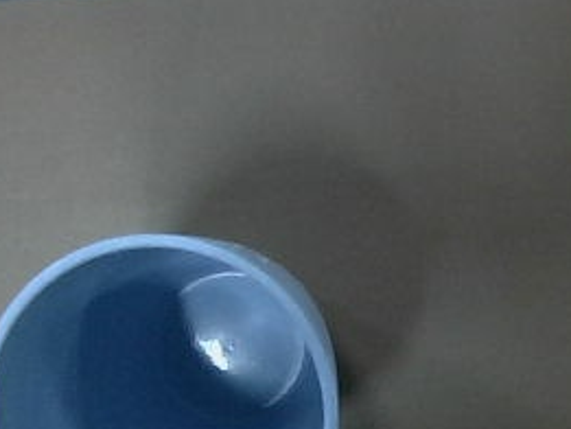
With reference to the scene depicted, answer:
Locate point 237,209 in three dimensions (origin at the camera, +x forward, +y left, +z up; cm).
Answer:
(32.0, 1.5, 0.2)

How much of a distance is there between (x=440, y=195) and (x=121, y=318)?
0.336ft

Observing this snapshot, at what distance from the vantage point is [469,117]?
0.310 meters

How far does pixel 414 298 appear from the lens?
1.030 ft

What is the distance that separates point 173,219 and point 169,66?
0.155ft

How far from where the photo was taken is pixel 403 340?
0.315m

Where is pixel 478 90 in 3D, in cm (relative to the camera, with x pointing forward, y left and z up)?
(30.9, -5.9, 3.8)

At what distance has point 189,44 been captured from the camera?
319 mm

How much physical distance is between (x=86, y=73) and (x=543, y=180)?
14.5 cm

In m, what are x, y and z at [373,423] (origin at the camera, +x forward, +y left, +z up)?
(0.317, -0.028, -0.066)

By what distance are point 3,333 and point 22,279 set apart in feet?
0.353

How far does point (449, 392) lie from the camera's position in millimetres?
314

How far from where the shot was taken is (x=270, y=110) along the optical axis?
0.317 m

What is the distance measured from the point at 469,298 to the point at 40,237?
0.135m

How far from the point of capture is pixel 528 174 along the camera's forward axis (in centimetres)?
30.8

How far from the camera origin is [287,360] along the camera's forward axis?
1.042ft

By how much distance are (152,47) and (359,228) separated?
0.277 feet

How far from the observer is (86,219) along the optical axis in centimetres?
32.5
